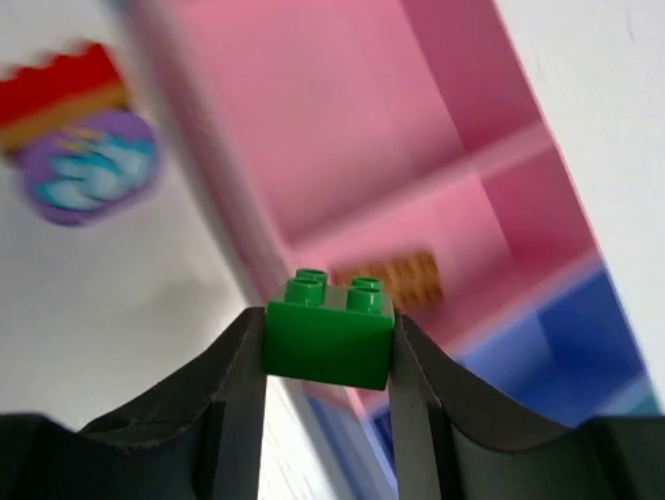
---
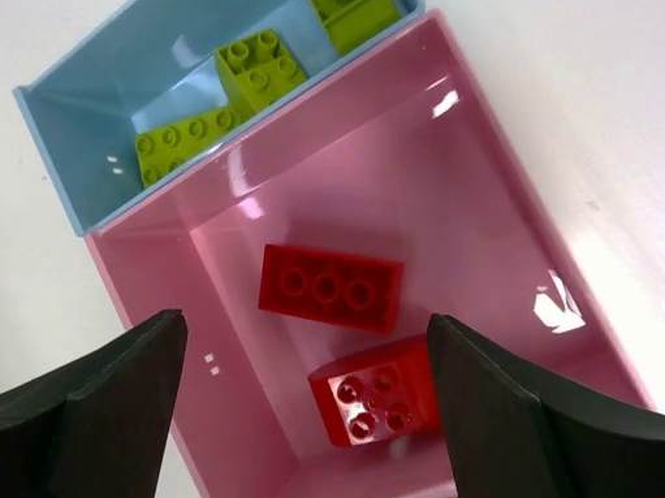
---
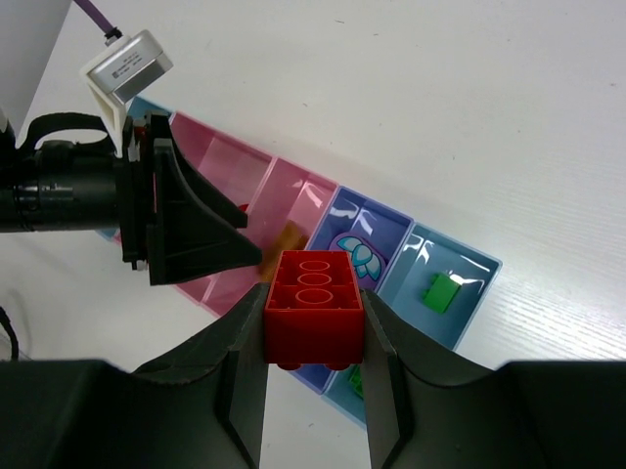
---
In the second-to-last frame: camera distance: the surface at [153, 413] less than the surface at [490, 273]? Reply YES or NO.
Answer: YES
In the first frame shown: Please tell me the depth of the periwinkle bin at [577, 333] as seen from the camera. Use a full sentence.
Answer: The estimated depth of the periwinkle bin at [577, 333] from the camera is 32.9 centimeters.
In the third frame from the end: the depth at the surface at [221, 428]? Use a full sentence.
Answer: Along the camera's viewing axis, the surface at [221, 428] is 7.8 centimeters out.
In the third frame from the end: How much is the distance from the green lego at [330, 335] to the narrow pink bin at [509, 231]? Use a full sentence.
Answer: The Euclidean distance from the green lego at [330, 335] to the narrow pink bin at [509, 231] measures 24.3 centimeters.
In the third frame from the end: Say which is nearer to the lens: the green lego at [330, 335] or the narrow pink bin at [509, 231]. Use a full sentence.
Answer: Looking at the green lego at [330, 335] and the narrow pink bin at [509, 231], the camera sits closer to the green lego.
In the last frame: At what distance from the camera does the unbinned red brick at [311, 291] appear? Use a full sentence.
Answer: From the lens, the unbinned red brick at [311, 291] is about 13.4 centimeters away.
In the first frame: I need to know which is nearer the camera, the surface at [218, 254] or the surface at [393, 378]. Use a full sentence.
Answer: Looking at the surface at [218, 254] and the surface at [393, 378], the camera sits closer to the surface at [393, 378].
